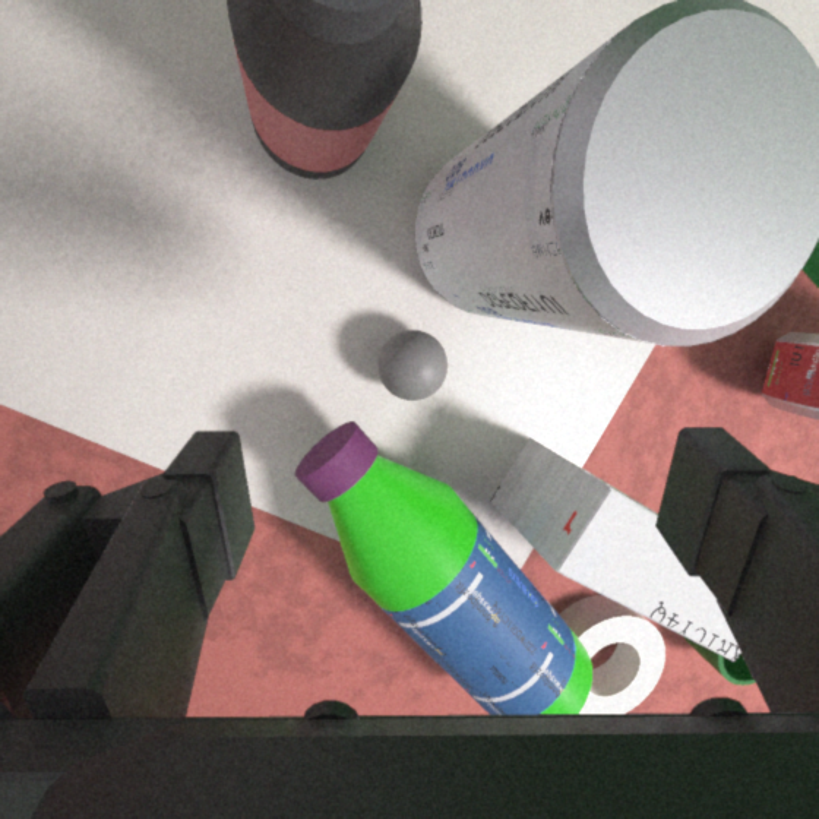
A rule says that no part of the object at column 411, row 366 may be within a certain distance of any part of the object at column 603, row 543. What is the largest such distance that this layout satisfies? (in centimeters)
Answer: 5.6 cm.
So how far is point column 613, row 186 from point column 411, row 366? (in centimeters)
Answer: 10.7 cm.
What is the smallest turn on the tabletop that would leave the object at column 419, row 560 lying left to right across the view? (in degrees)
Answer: 52°.
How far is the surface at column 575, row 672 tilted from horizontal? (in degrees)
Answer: 40°.
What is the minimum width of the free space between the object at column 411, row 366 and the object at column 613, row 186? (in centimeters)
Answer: 1.6 cm.
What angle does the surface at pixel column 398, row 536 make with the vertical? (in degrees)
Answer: 66°.
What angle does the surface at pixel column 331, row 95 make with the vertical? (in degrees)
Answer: 23°.
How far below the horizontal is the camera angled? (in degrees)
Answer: 71°.
